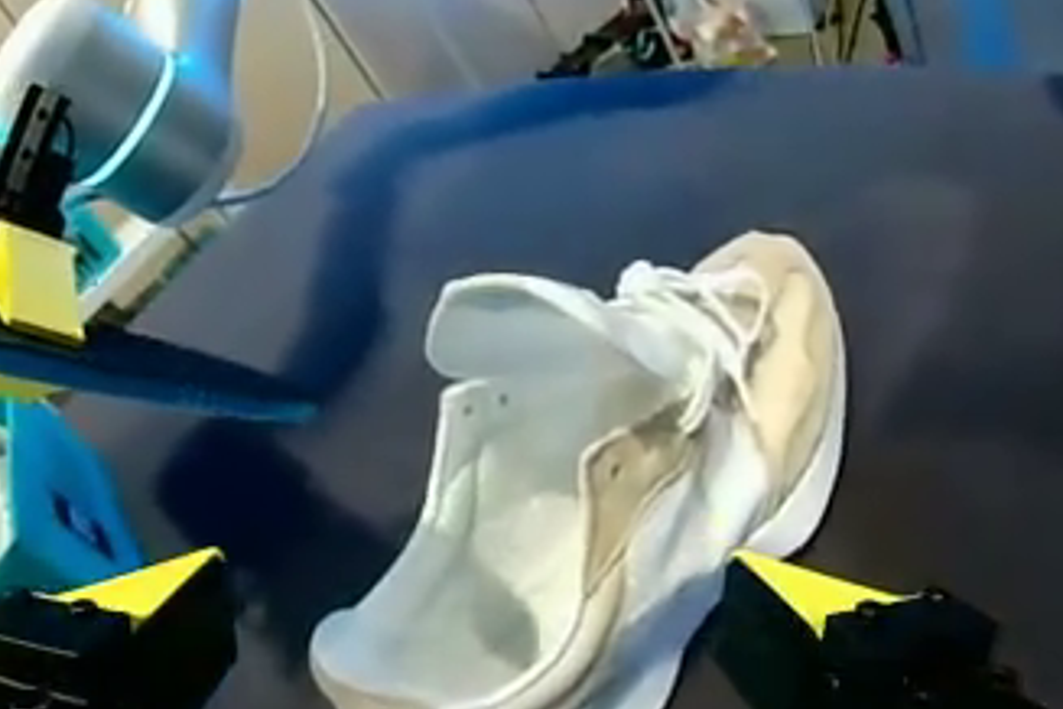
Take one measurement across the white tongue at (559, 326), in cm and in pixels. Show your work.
True size ≈ 7.3 cm
Edge pixels: (430, 326), (651, 326)
Apparent size = 651 - 430 = 221 px
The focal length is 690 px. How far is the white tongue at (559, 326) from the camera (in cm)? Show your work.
Distance = focal length · true size / apparent size = 690 · 7.3 / 221 = 22.8 cm
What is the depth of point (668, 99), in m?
0.59
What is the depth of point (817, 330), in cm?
26.7
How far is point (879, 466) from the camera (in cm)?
25.6
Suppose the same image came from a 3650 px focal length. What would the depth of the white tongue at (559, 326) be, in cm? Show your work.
Distance = focal length · true size / apparent size = 3650 · 7.3 / 221 = 120.6 cm
